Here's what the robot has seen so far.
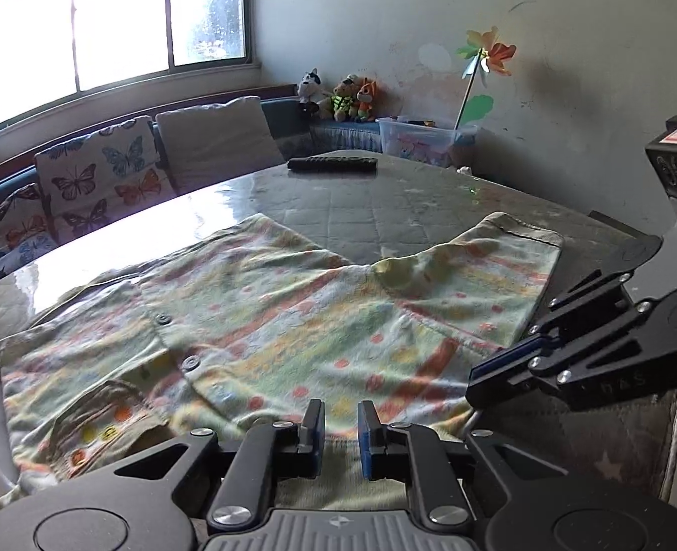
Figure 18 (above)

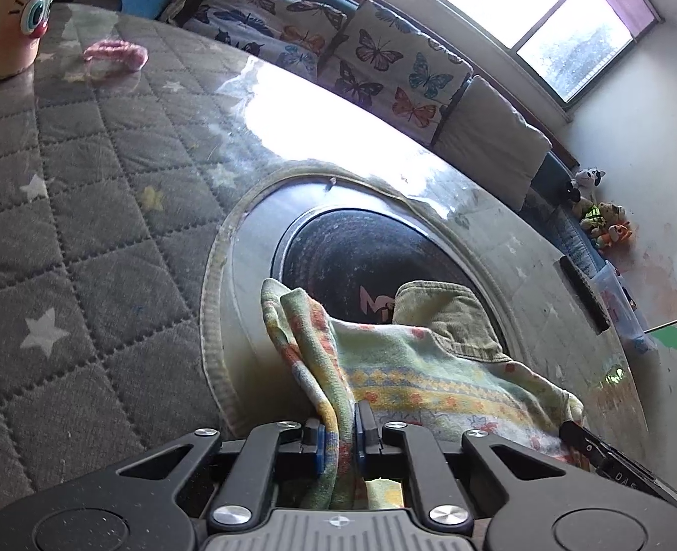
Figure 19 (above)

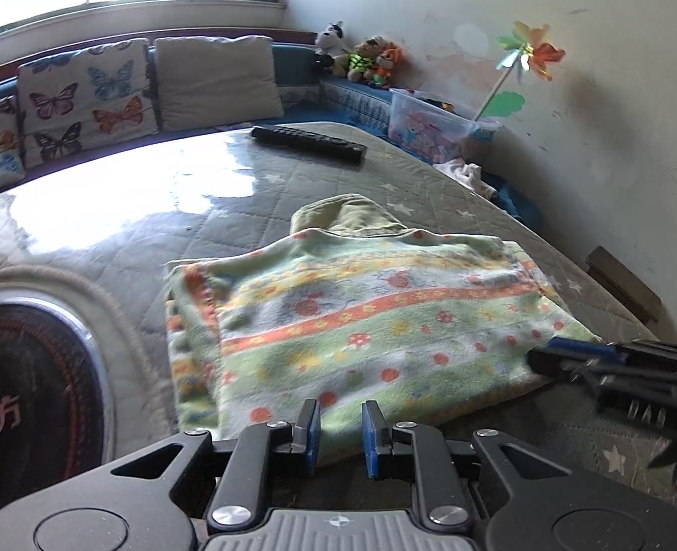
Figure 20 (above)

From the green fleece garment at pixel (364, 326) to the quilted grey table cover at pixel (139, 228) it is 9 in.
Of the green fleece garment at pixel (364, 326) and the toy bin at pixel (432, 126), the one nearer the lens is the green fleece garment.
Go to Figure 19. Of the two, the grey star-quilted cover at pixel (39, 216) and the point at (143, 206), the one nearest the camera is the grey star-quilted cover at pixel (39, 216).
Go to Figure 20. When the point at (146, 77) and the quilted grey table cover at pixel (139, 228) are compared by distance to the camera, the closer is the quilted grey table cover at pixel (139, 228).
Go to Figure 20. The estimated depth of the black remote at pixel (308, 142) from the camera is 19 in.
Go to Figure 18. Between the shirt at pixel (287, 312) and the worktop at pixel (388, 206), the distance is 10 in.
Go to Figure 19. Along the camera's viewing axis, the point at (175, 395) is 6 in out.
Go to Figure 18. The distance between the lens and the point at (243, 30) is 99 in.
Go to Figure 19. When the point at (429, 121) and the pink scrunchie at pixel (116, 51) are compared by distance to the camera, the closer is the pink scrunchie at pixel (116, 51).
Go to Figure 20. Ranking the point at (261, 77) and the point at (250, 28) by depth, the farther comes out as the point at (250, 28).
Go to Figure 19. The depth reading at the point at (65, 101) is 9 in.
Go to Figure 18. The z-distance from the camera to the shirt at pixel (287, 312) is 11 in.
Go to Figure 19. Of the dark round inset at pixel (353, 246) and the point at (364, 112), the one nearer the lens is the dark round inset at pixel (353, 246).
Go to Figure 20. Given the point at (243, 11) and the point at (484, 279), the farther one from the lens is the point at (243, 11).
